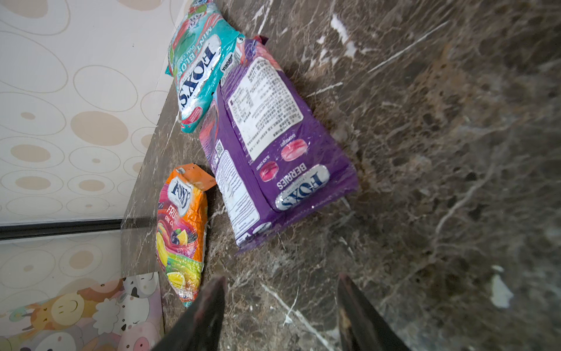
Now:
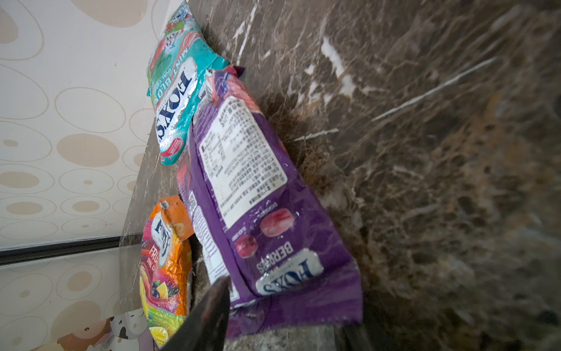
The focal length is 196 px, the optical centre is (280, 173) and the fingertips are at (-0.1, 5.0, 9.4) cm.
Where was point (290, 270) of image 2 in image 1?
[304, 182]
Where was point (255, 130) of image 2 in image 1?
[279, 81]
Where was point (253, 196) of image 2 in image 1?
[276, 130]
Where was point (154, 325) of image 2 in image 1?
[173, 270]
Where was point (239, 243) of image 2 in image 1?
[262, 170]
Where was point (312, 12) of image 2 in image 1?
out of view
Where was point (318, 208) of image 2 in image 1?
[326, 135]
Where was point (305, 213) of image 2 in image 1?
[317, 139]
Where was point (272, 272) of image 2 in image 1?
[289, 187]
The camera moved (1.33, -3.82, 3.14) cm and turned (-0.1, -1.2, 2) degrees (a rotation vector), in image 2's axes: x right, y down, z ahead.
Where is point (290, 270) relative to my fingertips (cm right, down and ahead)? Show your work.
Match in image 1: (304, 182)
Lens distortion: small
Corrected for the turn = (304, 182) rotated by (0.1, 1.2, -2) degrees = (308, 181)
Parallax in y = 181 - 270 = -89 px
Pixels from centre = 181 - 173 = 8 px
Depth = (focal length * move down - pixels from centre * move ahead) / parallax = (196 * (-3.82) - 8 * 3.14) / (-89) = (-748.72 - 25.12) / (-89) = -773.84 / (-89) = 8.7 cm
Right of the camera ~ 0.4 cm
Down from the camera ~ 4.0 cm
From the fingertips = (right, down, depth) - fingertips = (0.4, 4.0, 8.7) - (-0.1, 5.0, 9.4) = (0.5, -1.0, -0.7) cm
Between the fingers? maybe
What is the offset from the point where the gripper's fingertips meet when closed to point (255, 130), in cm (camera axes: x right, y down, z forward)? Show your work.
Match in image 1: (279, 81)
Lens distortion: small, but non-square pixels can throw off triangulation
Estimated depth ~ 10.6 cm
Right of the camera = (x - centre x) * depth / focal length = (255 - 280) * 10.6 / 196 = -1.4 cm
Down from the camera = (y - centre y) * depth / focal length = (130 - 173) * 10.6 / 196 = -2.3 cm
From the fingertips = (right, down, depth) - fingertips = (-1.4, -2.3, 10.6) - (-0.1, 5.0, 9.4) = (-1.3, -7.3, 1.2) cm
Between the fingers? no
